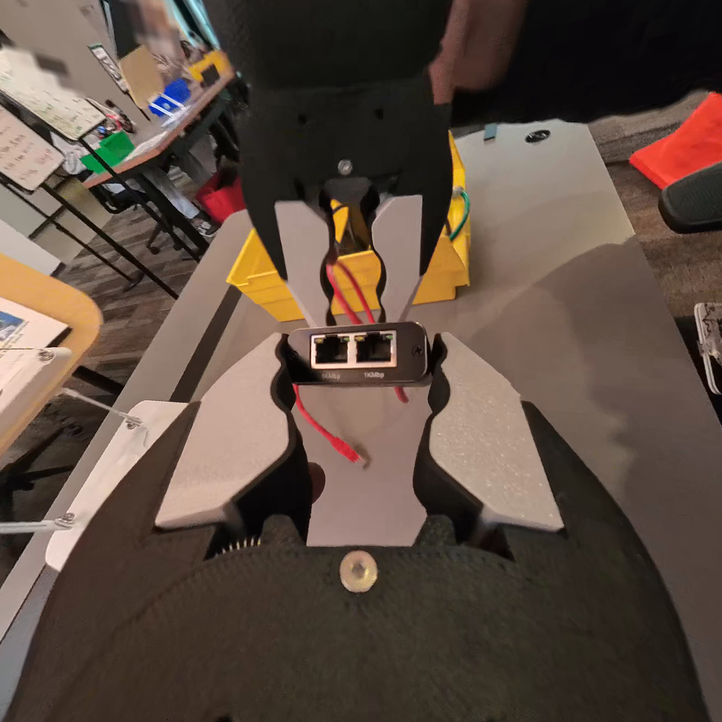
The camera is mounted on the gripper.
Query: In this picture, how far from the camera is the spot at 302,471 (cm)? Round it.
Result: About 8 cm.
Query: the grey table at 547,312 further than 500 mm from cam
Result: no
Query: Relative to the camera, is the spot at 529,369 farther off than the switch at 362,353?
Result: yes
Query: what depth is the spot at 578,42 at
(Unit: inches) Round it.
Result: 6 in.
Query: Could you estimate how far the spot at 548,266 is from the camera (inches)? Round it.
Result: I'd estimate 14 in.
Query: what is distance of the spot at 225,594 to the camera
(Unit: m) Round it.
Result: I'd say 0.05 m.
